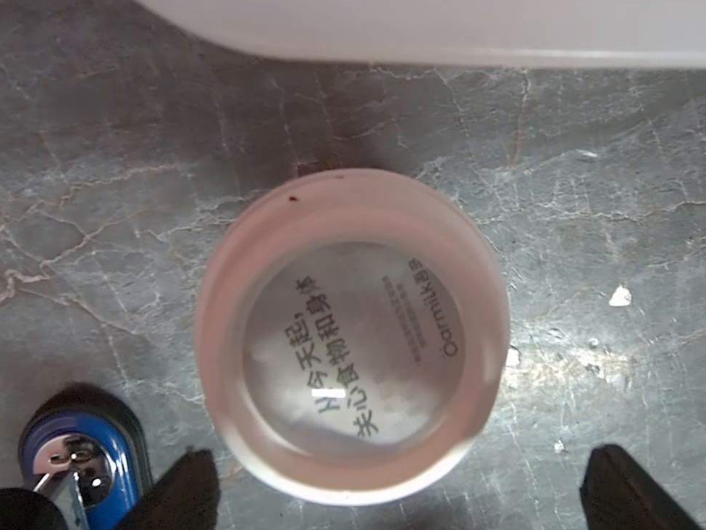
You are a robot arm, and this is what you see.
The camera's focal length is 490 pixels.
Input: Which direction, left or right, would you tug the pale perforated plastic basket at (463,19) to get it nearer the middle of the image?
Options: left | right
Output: left
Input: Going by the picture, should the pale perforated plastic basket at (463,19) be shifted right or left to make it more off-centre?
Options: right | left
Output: right
